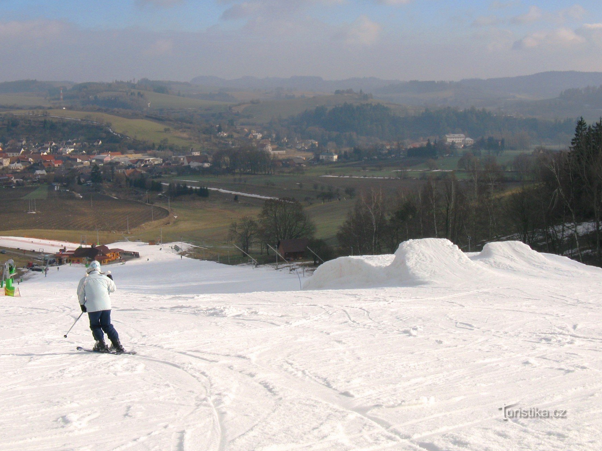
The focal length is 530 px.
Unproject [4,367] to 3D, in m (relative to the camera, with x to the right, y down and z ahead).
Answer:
(-4.22, 2.03, 7.51)

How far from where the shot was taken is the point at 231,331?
33.5ft

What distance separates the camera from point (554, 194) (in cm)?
3314

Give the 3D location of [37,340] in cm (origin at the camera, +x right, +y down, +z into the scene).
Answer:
(-470, 206, 944)

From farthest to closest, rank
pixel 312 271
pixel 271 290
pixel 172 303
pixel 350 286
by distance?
pixel 312 271
pixel 271 290
pixel 350 286
pixel 172 303

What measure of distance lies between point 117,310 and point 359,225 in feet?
97.4

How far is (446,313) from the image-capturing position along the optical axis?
11722 millimetres

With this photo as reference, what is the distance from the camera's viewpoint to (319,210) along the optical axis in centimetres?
7134

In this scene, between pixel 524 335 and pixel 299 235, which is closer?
pixel 524 335

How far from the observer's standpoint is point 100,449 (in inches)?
190

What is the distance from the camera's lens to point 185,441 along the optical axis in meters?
5.04

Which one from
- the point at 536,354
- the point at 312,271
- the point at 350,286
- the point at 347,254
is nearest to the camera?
the point at 536,354

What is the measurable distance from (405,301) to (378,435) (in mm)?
8566

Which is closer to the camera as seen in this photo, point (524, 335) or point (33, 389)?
point (33, 389)

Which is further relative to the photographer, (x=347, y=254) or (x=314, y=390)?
(x=347, y=254)

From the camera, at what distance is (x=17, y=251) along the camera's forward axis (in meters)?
54.1

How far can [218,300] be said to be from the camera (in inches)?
583

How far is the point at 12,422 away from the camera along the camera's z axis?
215 inches

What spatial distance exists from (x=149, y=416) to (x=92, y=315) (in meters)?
3.22

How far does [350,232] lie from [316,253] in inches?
128

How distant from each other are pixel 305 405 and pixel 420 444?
1451 mm

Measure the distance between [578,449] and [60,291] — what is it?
19.0m

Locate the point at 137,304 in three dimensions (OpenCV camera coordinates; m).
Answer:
(-4.46, 2.15, 14.50)
